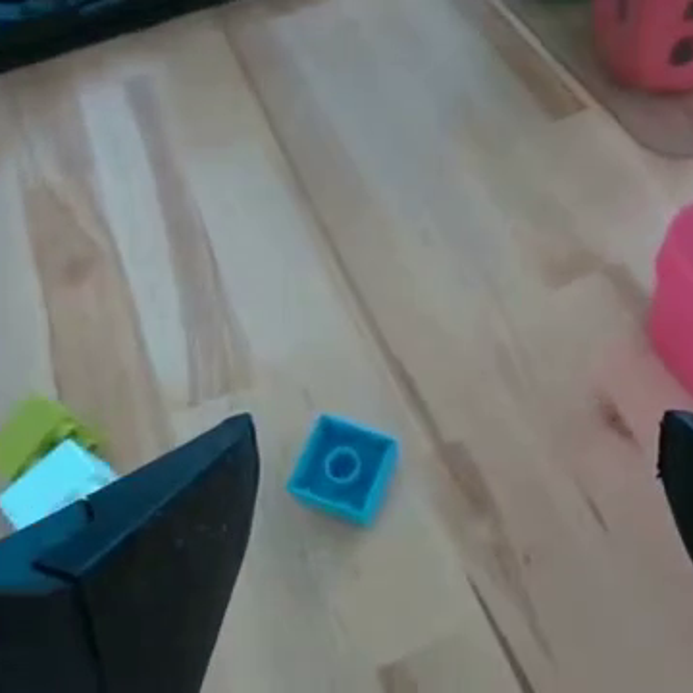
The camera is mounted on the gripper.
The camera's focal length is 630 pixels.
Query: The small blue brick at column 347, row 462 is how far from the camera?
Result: About 23.8 cm.
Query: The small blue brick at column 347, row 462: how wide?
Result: About 3.5 cm.
